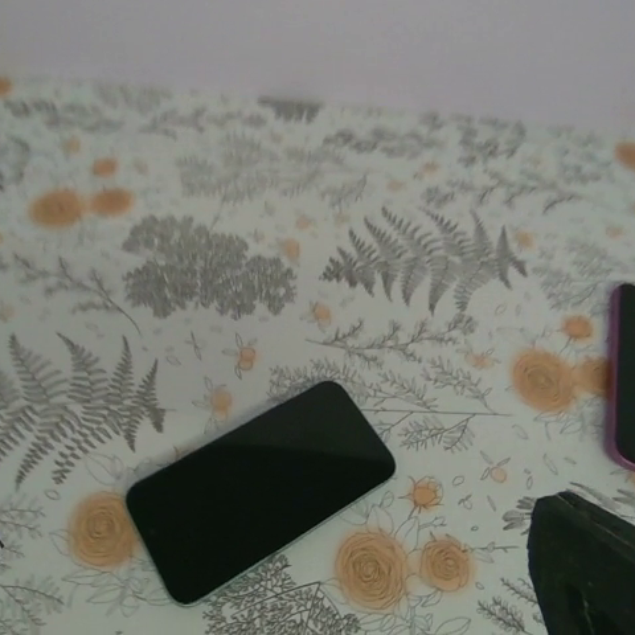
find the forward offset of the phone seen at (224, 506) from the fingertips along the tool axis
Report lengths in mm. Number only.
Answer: 168
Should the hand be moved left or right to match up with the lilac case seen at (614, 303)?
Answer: right
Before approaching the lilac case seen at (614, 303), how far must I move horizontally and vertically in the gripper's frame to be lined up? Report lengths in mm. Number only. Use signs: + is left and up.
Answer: (-254, -93)
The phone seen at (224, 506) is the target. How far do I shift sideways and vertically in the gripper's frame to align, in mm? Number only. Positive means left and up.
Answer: (20, -154)
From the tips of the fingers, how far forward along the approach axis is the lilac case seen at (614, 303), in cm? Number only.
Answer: 30.6
